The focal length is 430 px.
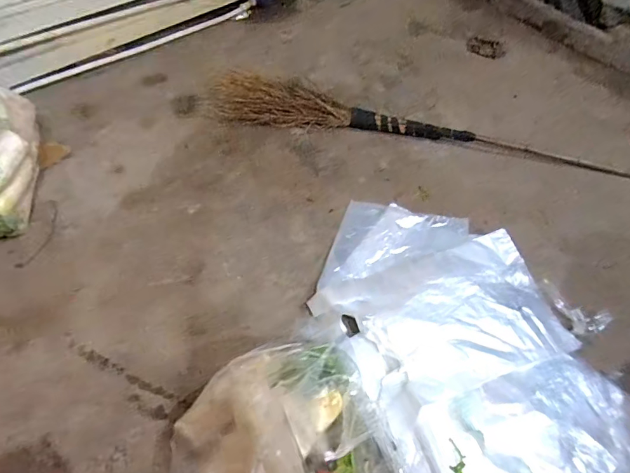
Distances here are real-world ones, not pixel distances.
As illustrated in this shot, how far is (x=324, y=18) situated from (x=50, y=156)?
127.1cm

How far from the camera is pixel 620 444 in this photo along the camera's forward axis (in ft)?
2.469

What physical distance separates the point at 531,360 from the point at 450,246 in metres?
0.346

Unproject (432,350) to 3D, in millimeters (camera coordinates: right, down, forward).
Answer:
(240, 231, 848)

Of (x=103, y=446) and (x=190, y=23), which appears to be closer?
(x=103, y=446)

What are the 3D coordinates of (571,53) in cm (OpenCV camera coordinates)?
(126.3, -89.8, 199.5)

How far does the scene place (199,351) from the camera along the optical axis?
3.118ft

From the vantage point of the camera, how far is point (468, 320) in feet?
2.908

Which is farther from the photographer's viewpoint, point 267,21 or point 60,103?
point 267,21

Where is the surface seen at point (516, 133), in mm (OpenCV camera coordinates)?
(787, -400, 1602)

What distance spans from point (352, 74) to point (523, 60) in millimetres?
645

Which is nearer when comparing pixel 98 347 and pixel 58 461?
pixel 58 461

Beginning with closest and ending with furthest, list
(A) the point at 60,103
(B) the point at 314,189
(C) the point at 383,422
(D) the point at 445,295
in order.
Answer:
1. (C) the point at 383,422
2. (D) the point at 445,295
3. (B) the point at 314,189
4. (A) the point at 60,103

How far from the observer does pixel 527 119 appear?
1.613 m

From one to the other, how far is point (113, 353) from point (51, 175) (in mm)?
616

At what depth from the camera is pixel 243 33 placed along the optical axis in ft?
6.091

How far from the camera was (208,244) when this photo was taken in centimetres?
115.7

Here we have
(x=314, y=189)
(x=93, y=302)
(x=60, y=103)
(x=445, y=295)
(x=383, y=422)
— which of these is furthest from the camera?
(x=60, y=103)

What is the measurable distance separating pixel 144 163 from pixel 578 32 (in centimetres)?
204.5

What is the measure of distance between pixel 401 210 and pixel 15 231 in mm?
961

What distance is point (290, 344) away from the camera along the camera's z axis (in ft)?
2.895

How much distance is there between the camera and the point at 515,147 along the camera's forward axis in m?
1.361

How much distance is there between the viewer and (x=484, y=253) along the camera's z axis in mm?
1045
